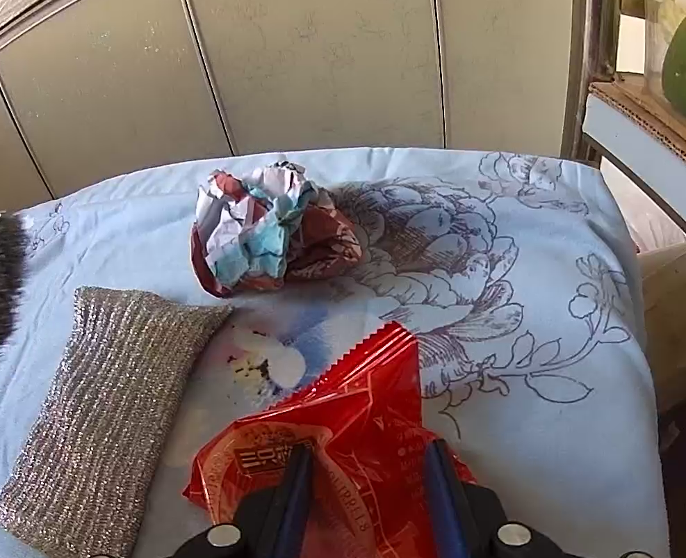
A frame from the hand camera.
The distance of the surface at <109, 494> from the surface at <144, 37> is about 718 mm.
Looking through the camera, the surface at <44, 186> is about 713 mm away.
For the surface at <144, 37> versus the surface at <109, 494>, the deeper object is the surface at <144, 37>.
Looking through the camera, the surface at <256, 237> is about 162 mm away.
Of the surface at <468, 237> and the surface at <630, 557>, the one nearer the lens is the surface at <630, 557>.
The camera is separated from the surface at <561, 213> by 179 mm.
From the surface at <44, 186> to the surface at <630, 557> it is 973 mm.
